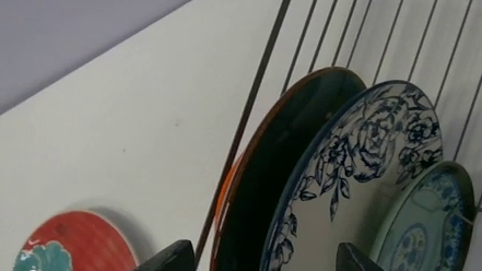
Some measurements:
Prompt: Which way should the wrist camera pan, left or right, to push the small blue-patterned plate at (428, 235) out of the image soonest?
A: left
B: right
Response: A: left

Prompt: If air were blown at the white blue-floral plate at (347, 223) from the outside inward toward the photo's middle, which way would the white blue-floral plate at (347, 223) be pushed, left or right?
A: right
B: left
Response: B: left

